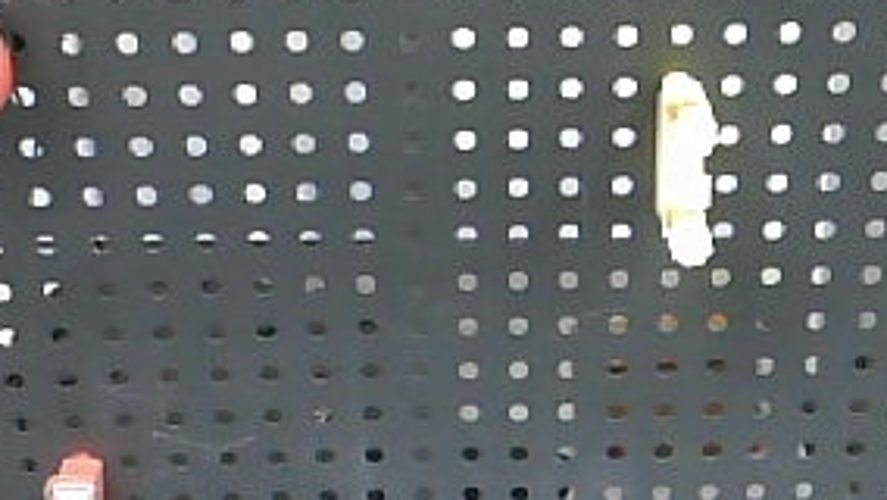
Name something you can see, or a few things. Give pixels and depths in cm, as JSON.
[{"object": "black perforated pegboard panel", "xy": [195, 220], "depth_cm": 46.2}]
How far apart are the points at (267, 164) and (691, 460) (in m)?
0.168
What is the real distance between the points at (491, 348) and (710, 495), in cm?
9.0
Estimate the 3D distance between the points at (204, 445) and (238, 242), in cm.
7.4
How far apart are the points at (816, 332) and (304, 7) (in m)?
0.187
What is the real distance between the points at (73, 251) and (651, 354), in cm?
18.1
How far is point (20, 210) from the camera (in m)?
0.458
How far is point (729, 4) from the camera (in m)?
0.439
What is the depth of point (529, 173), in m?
0.461
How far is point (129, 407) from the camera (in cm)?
49.1
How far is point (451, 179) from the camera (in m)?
0.462
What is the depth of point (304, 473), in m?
0.504
